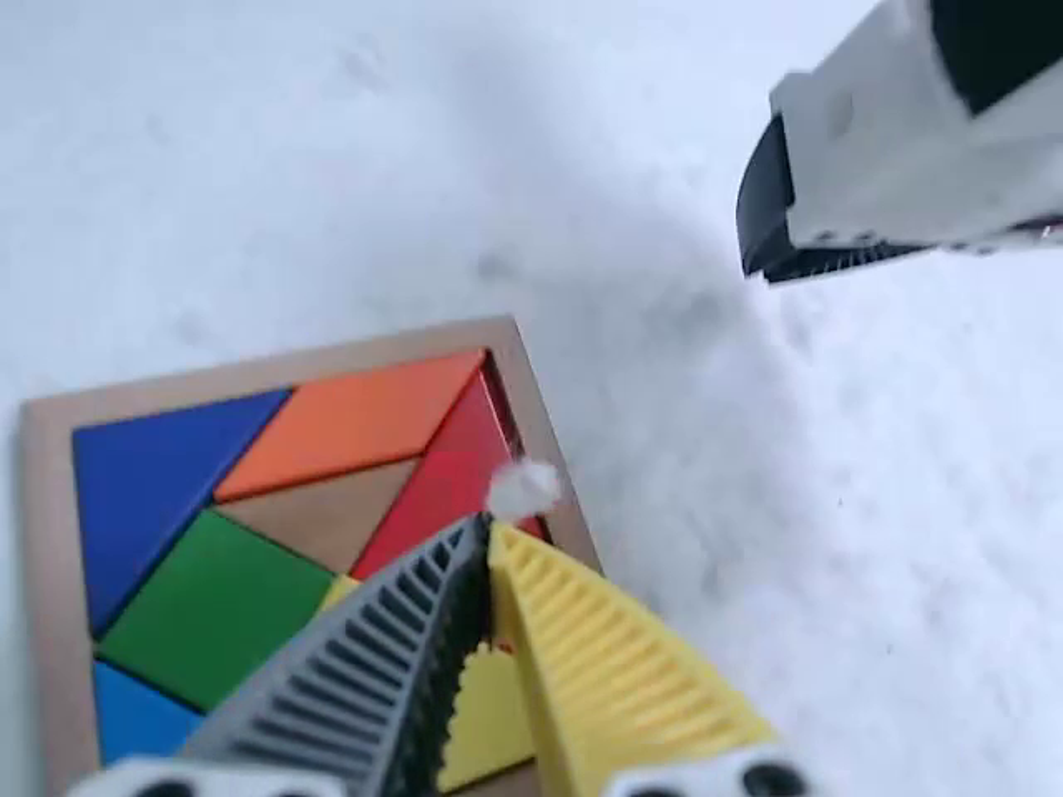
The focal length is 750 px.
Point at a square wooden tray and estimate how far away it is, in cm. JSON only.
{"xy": [537, 407], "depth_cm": 19.8}
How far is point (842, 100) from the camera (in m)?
0.145
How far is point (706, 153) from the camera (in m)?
0.262
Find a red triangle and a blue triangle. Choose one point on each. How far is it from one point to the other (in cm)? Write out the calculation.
Red triangle: pixel (440, 482), depth ~ 18.2 cm
Blue triangle: pixel (151, 475), depth ~ 16.9 cm
Difference across the image ~ 6.3 cm
Depth difference = 18.2 - 16.9 = 1.3 cm
Distance = sqrt(difference across the image**2 + depth difference**2) = sqrt(6.3**2 + 1.3**2) = 6.4 cm
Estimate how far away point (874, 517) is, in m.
0.213
